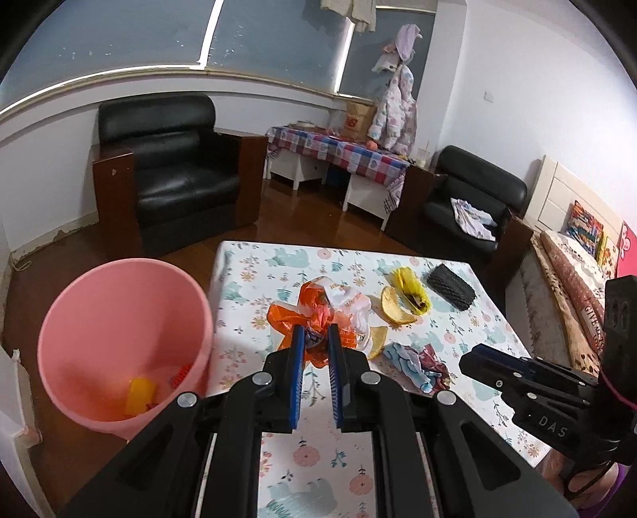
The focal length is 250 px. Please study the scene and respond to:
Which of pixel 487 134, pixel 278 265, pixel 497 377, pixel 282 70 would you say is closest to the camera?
pixel 497 377

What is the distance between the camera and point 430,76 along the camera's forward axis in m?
1.449

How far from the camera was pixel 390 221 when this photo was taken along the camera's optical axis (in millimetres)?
1649

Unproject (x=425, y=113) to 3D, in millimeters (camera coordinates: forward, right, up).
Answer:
(1631, 925, 1336)

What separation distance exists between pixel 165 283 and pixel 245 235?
113.4cm

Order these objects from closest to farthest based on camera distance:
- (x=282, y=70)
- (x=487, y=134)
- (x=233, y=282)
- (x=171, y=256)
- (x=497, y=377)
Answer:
(x=497, y=377)
(x=233, y=282)
(x=171, y=256)
(x=487, y=134)
(x=282, y=70)

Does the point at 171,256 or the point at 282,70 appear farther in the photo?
the point at 282,70

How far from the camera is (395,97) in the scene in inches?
59.13

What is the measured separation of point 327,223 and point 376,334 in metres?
1.473

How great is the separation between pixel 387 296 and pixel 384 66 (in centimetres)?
218.6

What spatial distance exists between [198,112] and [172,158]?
37.6 centimetres

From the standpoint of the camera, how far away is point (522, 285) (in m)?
0.990

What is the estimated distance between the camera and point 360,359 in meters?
0.094

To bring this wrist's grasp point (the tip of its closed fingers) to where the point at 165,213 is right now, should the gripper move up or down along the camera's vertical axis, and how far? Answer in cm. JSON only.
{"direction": "up", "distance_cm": 28.6}

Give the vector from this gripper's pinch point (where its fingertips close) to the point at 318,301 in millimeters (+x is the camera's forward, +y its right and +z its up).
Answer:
(15, 1, 17)

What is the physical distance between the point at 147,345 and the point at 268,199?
1.660 metres

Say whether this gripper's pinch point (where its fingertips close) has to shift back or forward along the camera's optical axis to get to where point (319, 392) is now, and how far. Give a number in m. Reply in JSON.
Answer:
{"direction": "forward", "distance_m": 0.099}

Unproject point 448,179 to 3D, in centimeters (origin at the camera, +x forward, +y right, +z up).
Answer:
(164.9, 104.2, 72.4)

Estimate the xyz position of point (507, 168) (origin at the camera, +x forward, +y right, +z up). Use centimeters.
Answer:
(146.2, 159.8, 85.7)

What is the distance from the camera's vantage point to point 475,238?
1.233 meters

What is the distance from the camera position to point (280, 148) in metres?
2.023

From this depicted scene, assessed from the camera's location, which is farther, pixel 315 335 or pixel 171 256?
pixel 171 256

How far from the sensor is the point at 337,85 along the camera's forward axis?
2.159m

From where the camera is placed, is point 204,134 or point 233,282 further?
point 204,134

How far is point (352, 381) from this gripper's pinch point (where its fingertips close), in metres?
0.052

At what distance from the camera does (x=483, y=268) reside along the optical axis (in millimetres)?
1268

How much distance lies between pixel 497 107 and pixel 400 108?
2.960 feet
